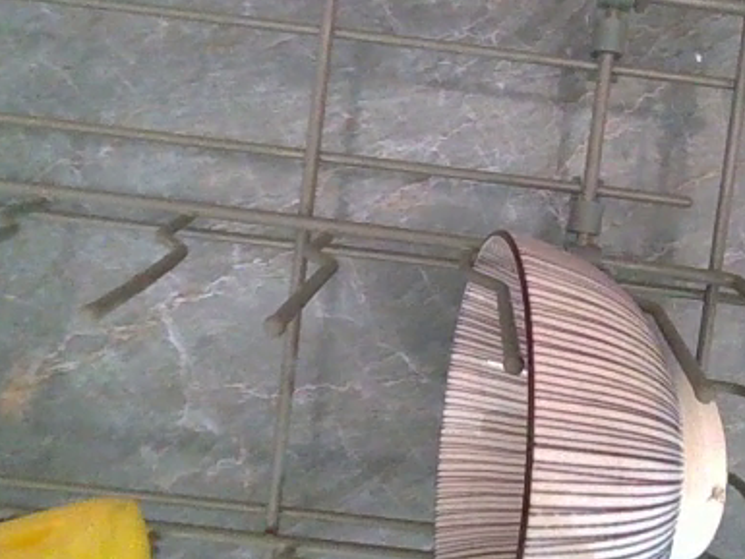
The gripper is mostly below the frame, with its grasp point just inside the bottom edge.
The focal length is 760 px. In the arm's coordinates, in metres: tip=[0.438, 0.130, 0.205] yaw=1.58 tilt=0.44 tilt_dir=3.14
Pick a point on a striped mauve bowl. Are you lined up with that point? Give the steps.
Striped mauve bowl: at (562, 463)
Going straight down, the gripper lands at: (485, 361)
Offset right in the picture ≈ 0.014 m
Offset up in the picture ≈ -0.005 m
Picture right, in the arm's axes = (cos(yaw), sin(yaw)) = (cos(1.58), sin(1.58)) = (-0.009, 1.000)
Picture up, in the arm's axes = (-sin(yaw), cos(yaw)) = (-1.000, -0.009)
Move = offset right × picture right + offset up × picture up = 0.014 × (-0.009, 1.000) + (-0.005) × (-1.000, -0.009) = (0.005, 0.014) m
Goal = tip + move = (0.438, 0.130) + (0.005, 0.014) = (0.443, 0.144) m
Distance to move = √(0.005² + 0.014²) = 0.015 m
Lined up (within 0.02 m)? 0.015 < 0.02, so yes
